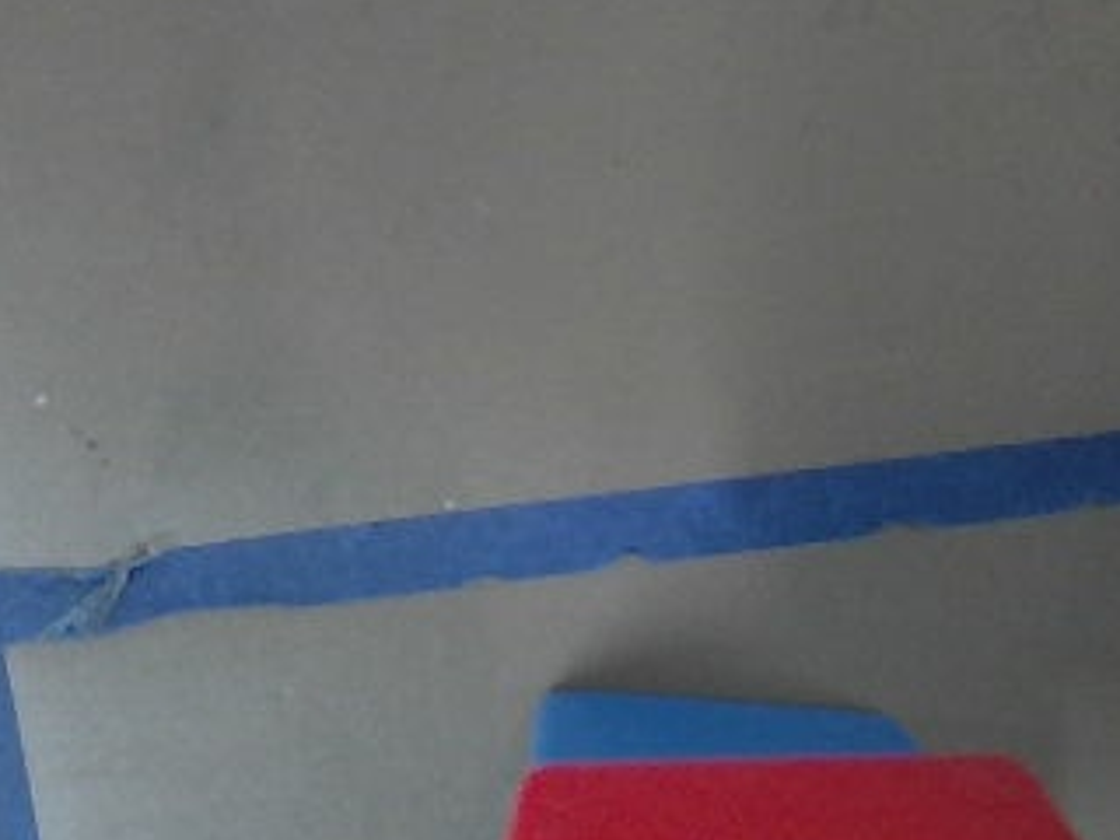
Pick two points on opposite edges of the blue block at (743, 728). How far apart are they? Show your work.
Real size ~ 4.8 cm
Opposite edges: (533, 728), (897, 728)
Size in the image = 897 - 533 = 364 px
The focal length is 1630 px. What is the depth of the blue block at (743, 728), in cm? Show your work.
Distance from the camera = focal length * real size / size in the image = 1630 * 4.8 / 364 = 21.5 cm
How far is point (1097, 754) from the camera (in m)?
0.22
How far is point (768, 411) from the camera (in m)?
0.21
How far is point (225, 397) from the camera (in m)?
0.21
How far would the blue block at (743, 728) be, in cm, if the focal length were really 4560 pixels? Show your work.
Distance from the camera = focal length * real size / size in the image = 4560 * 4.8 / 364 = 60.1 cm
